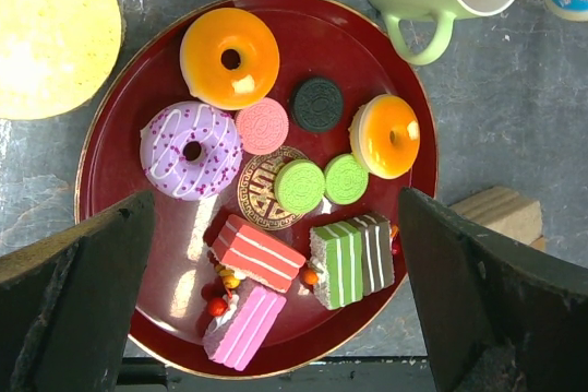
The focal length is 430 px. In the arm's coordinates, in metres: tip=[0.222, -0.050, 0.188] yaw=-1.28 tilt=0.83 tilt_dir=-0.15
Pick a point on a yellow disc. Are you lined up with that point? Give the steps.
Yellow disc: at (23, 15)
Spot straight below the gripper: (182, 146)
Error right in the picture ~ -0.084 m
Error up in the picture ~ 0.077 m
Picture right, in the arm's axes = (cos(yaw), sin(yaw)) = (cos(-1.28), sin(-1.28)) = (0.287, -0.958)
Picture up, in the arm's axes = (-sin(yaw), cos(yaw)) = (0.958, 0.287)
Move = error right * picture right + error up * picture up = -0.084 * (0.287, -0.958) + 0.077 * (0.958, 0.287) = (0.050, 0.103) m
Target = tip + move = (0.222, -0.050) + (0.050, 0.103) = (0.272, 0.053) m
Distance to move = sqrt(0.050**2 + 0.103**2) = 0.114 m
Lined up (within 0.02 m)? 0.114 >= 0.02, so no
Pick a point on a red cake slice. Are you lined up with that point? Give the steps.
Red cake slice: at (243, 247)
Spot straight below the gripper: (182, 146)
Error right in the picture ~ 0.043 m
Error up in the picture ~ -0.079 m
Picture right, in the arm's axes = (cos(yaw), sin(yaw)) = (cos(-1.28), sin(-1.28)) = (0.287, -0.958)
Picture up, in the arm's axes = (-sin(yaw), cos(yaw)) = (0.958, 0.287)
Move = error right * picture right + error up * picture up = 0.043 * (0.287, -0.958) + (-0.079) * (0.958, 0.287) = (-0.063, -0.064) m
Target = tip + move = (0.222, -0.050) + (-0.063, -0.064) = (0.159, -0.114) m
Distance to move = sqrt((-0.063)**2 + (-0.064)**2) = 0.090 m
Lined up (within 0.02 m)? 0.090 >= 0.02, so no
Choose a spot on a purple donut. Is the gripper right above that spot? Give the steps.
Purple donut: at (190, 121)
Spot straight below the gripper: (182, 146)
Error right in the picture ~ 0.006 m
Error up in the picture ~ 0.016 m
Picture right, in the arm's axes = (cos(yaw), sin(yaw)) = (cos(-1.28), sin(-1.28)) = (0.287, -0.958)
Picture up, in the arm's axes = (-sin(yaw), cos(yaw)) = (0.958, 0.287)
Move = error right * picture right + error up * picture up = 0.006 * (0.287, -0.958) + 0.016 * (0.958, 0.287) = (0.017, -0.001) m
Target = tip + move = (0.222, -0.050) + (0.017, -0.001) = (0.239, -0.051) m
Distance to move = sqrt(0.017**2 + (-0.001)**2) = 0.017 m
Lined up (within 0.02 m)? 0.017 < 0.02, so yes
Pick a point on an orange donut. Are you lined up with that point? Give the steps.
Orange donut: at (228, 54)
Spot straight below the gripper: (182, 146)
Error right in the picture ~ 0.036 m
Error up in the picture ~ 0.060 m
Picture right, in the arm's axes = (cos(yaw), sin(yaw)) = (cos(-1.28), sin(-1.28)) = (0.287, -0.958)
Picture up, in the arm's axes = (-sin(yaw), cos(yaw)) = (0.958, 0.287)
Move = error right * picture right + error up * picture up = 0.036 * (0.287, -0.958) + 0.060 * (0.958, 0.287) = (0.068, -0.017) m
Target = tip + move = (0.222, -0.050) + (0.068, -0.017) = (0.290, -0.067) m
Distance to move = sqrt(0.068**2 + (-0.017)**2) = 0.070 m
Lined up (within 0.02 m)? 0.070 >= 0.02, so no
